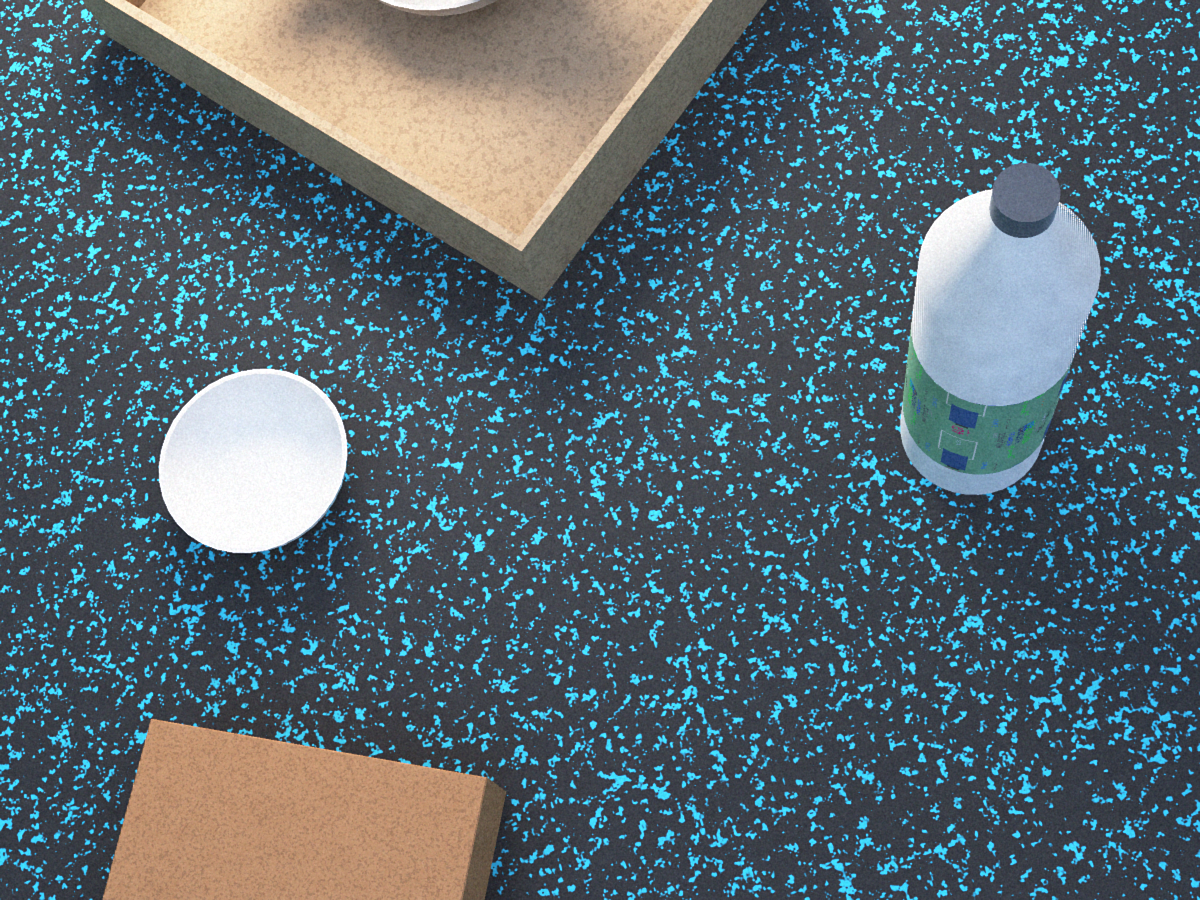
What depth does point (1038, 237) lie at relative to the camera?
764 mm

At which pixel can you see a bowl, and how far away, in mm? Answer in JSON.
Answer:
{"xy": [253, 461], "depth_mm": 1095}

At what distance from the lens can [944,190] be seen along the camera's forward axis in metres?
1.099

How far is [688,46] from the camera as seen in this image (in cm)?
109.0

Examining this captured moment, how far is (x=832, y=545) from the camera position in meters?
1.030

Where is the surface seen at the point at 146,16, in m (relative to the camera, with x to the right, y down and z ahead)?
(-0.309, -0.295, 1.137)

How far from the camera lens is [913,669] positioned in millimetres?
998

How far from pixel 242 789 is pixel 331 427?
24.2 centimetres

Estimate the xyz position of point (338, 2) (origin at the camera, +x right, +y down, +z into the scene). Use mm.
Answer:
(-189, -324, 1207)

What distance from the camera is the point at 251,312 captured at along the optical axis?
1.136m

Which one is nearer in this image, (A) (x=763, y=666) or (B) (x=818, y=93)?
(A) (x=763, y=666)

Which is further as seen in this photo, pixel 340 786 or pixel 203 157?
pixel 203 157

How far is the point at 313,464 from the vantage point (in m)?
1.089

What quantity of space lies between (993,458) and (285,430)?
455mm

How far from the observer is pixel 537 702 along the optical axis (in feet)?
3.351

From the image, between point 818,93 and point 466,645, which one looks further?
point 818,93

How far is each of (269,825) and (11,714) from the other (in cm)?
21.9

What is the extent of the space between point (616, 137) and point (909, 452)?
27.4 cm
